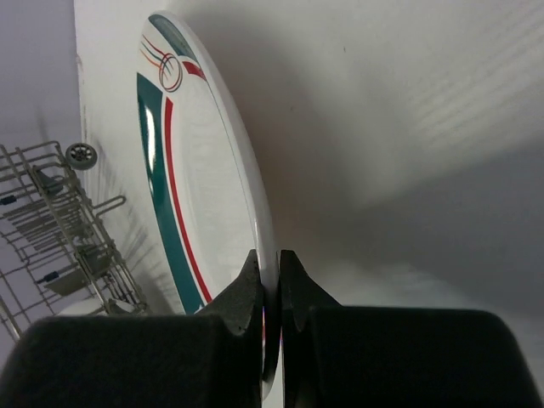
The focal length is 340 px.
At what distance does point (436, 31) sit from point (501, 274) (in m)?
0.07

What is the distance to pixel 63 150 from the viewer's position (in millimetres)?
493

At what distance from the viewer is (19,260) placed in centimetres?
80.3

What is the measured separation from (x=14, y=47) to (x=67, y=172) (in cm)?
16.0

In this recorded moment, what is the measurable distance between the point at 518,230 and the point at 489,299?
2.7cm

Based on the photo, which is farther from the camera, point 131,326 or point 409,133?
point 409,133

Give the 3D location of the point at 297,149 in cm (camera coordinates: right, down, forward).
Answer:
(0.9, -2.5, 14.6)

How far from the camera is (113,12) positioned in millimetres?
236

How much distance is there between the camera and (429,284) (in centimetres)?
12.2

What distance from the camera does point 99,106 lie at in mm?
363

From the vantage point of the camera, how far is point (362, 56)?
0.347 ft

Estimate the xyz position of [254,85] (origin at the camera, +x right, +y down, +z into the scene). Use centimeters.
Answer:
(-1.0, -5.4, 15.0)

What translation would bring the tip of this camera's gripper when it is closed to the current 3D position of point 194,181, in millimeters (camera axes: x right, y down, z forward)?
(-54, -40, 80)

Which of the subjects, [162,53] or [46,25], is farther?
[46,25]

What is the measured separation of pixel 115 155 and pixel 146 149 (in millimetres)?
176

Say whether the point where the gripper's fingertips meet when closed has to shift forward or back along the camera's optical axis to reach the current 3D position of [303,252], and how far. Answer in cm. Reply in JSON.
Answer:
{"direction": "forward", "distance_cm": 2.7}

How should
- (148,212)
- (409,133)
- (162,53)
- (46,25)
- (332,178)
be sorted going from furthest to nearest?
(148,212) > (46,25) > (162,53) > (332,178) > (409,133)

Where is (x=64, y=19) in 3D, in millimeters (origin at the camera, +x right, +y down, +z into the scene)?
(-190, -168, 296)

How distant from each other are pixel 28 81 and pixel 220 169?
11.28 inches

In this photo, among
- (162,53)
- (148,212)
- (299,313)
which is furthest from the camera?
(148,212)

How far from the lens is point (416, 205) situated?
0.11m

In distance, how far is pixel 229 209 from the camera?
20.3 cm

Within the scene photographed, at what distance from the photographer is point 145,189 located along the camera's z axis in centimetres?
35.5

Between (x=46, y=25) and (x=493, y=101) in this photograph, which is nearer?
(x=493, y=101)

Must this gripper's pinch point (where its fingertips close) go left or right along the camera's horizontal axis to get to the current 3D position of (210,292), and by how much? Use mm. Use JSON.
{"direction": "left", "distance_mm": 43}

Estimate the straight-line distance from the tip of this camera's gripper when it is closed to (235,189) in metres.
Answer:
0.06

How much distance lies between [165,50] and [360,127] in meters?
0.12
